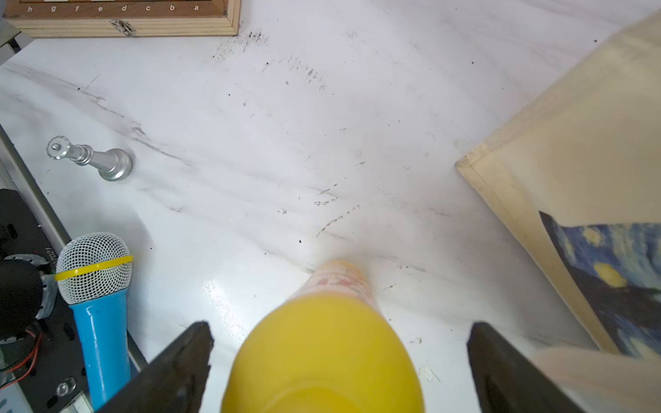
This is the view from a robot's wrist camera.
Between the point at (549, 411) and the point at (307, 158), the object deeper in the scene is the point at (307, 158).
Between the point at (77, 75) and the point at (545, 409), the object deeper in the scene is the point at (77, 75).
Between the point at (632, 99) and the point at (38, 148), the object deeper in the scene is the point at (38, 148).
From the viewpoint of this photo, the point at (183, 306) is 11.1 in away.
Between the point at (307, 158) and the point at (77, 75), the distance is 10.7 in.
